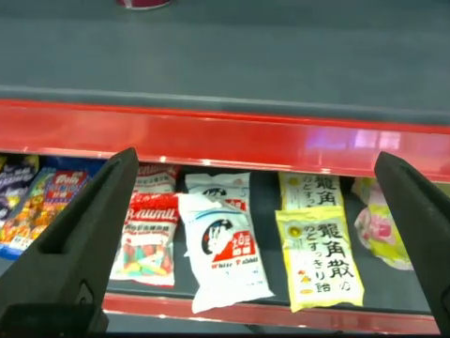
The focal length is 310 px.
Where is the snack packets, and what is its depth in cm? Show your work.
Pixel: (217, 249)
Edges: (209, 199), (233, 304)
Size in the image = √((233 - 209)² + (304 - 199)²) = 108 px
Actual size ≈ 18.4 cm
Distance from the camera = focal length × actual size / size in the image = 310 × 18.4 / 108 = 52.8 cm
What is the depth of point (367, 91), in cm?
22.4
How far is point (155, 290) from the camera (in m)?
0.54
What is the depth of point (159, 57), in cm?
25.7
